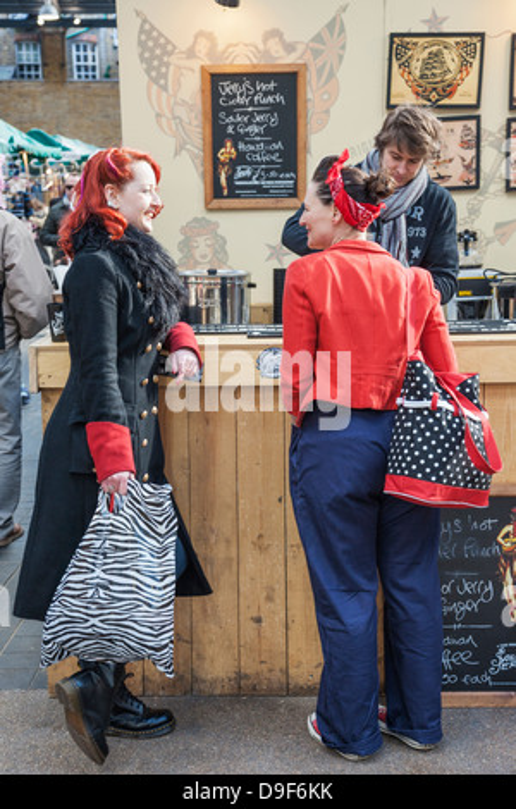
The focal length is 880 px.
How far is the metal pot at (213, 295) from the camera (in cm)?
389.1
